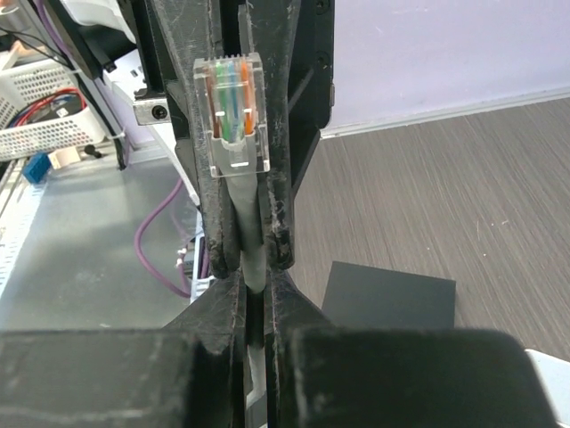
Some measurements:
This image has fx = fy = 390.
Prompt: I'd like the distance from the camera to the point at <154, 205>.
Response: Around 27.2 inches.

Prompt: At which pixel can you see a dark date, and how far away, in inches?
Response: There isn't a dark date in this view.

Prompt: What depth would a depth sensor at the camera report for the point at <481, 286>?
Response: Around 20.2 inches.

